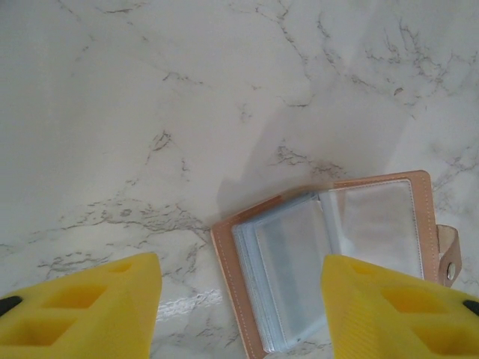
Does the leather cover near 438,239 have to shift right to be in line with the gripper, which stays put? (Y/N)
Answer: N
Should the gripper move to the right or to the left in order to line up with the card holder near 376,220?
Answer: right
